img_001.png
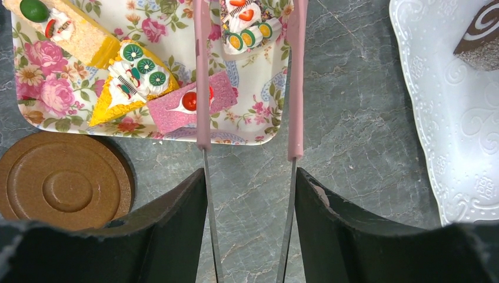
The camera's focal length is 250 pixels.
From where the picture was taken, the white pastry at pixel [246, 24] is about 7.3 inches away.
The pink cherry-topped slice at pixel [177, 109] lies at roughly 7.5 inches from the camera.
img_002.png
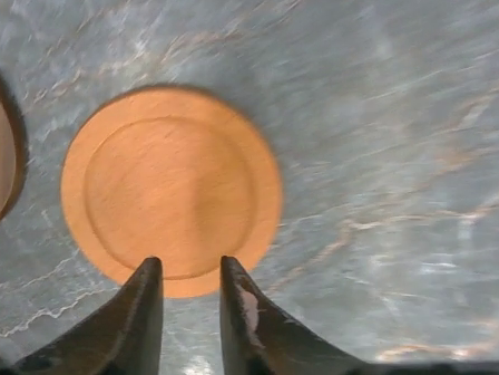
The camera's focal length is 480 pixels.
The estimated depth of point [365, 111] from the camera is 7.5 inches.
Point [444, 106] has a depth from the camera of 7.5 inches.
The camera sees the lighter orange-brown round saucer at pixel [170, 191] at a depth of 7.6 inches.
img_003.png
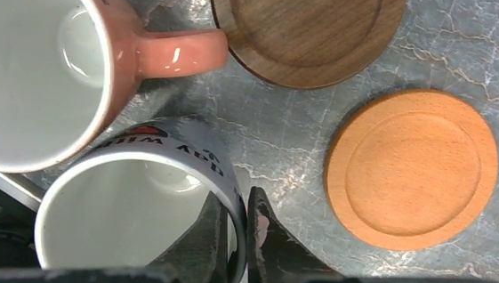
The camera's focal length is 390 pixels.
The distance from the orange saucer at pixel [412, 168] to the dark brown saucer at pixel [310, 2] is 3.9 inches.
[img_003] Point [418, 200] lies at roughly 8.1 inches from the camera.
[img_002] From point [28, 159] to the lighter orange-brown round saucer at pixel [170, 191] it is 2.4 inches.
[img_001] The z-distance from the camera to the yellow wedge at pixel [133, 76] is 7.0 inches.
